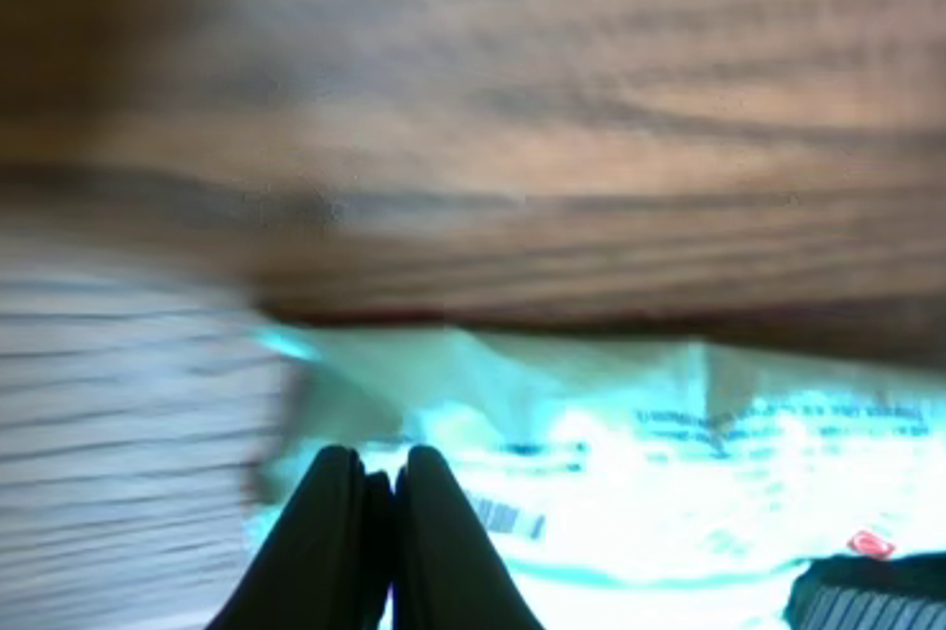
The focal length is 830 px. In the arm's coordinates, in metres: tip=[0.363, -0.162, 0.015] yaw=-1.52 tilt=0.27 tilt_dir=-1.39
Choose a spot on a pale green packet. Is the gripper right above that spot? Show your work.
Pale green packet: at (676, 465)
Going straight down, the gripper lands at: (320, 393)
Error right in the picture ≈ 0.042 m
Error up in the picture ≈ -0.004 m
Picture right, in the arm's axes = (cos(yaw), sin(yaw)) = (cos(-1.52), sin(-1.52)) = (0.051, -0.999)
Picture up, in the arm's axes = (-sin(yaw), cos(yaw)) = (0.999, 0.051)
Move = error right · picture right + error up · picture up = 0.042 · (0.051, -0.999) + (-0.004) · (0.999, 0.051) = (-0.002, -0.042) m
Target = tip + move = (0.363, -0.162) + (-0.002, -0.042) = (0.361, -0.204) m
Length of the move = √((-0.002)² + (-0.042)²) = 0.042 m
Lined up (within 0.02 m)? 0.042 ≥ 0.02, so no
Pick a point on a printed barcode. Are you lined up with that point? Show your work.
Printed barcode: at (518, 524)
Going straight down, the gripper lands at: (320, 393)
Error right in the picture ≈ 0.023 m
Error up in the picture ≈ -0.014 m
Picture right, in the arm's axes = (cos(yaw), sin(yaw)) = (cos(-1.52), sin(-1.52)) = (0.051, -0.999)
Picture up, in the arm's axes = (-sin(yaw), cos(yaw)) = (0.999, 0.051)
Move = error right · picture right + error up · picture up = 0.023 · (0.051, -0.999) + (-0.014) · (0.999, 0.051) = (-0.013, -0.024) m
Target = tip + move = (0.363, -0.162) + (-0.013, -0.024) = (0.350, -0.186) m
Length of the move = √((-0.013)² + (-0.024)²) = 0.027 m
Lined up (within 0.02 m)? 0.027 ≥ 0.02, so no
